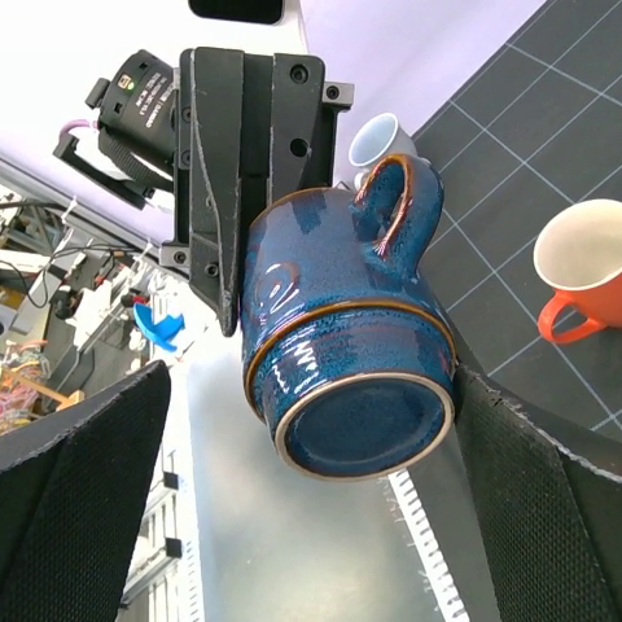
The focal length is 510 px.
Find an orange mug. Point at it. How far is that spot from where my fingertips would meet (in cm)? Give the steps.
Where the fingertips would meet: pixel (309, 371), depth ≈ 14.9 cm
Orange mug: pixel (595, 253), depth ≈ 43.9 cm
Forward = object depth - fingertip depth = 43.9 - 14.9 = 29.0 cm
Right of the fingertips ≈ 24.3 cm
Down from the fingertips ≈ -6.8 cm
Distance = √(forward² + right² + down²) = √(29.0² + 24.3² + (-6.8)²) = 38.4 cm
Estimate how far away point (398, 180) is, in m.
0.16
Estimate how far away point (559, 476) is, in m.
0.08
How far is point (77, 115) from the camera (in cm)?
71.2
